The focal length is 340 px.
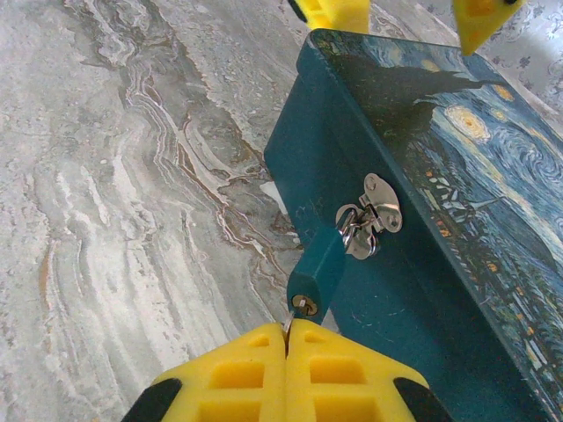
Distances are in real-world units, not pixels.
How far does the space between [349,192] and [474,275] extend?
56mm

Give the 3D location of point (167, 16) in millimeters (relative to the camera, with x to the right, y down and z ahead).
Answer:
(-84, -142, 247)

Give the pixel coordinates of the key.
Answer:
[288, 325]

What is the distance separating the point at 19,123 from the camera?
6.27 inches

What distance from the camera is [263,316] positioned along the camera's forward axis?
0.489 ft

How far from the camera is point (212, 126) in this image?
20.2 cm

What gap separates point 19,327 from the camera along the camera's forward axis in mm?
117

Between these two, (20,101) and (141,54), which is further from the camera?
(141,54)

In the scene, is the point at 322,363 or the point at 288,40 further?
the point at 288,40

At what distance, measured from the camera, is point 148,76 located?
206 mm

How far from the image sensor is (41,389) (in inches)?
4.33

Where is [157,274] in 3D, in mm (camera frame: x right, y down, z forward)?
(-52, 26, 143)

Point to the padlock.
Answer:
(318, 266)

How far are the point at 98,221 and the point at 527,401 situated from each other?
16.0 centimetres

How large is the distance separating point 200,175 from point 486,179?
5.14 inches

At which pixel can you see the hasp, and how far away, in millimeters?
(380,210), 121 millimeters

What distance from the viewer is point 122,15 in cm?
23.0

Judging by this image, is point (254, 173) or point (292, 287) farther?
point (254, 173)

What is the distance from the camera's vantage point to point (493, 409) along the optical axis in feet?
0.313

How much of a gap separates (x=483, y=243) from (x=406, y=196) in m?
0.028
